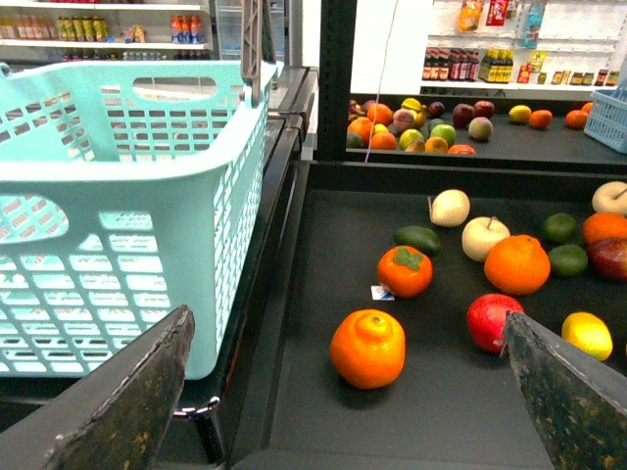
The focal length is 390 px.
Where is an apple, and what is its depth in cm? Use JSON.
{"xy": [484, 232], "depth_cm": 72.5}
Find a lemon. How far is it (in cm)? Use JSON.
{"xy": [584, 330], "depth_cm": 53.5}
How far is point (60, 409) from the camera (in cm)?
6.4
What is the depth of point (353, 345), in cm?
46.4
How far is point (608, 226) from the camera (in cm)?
77.8
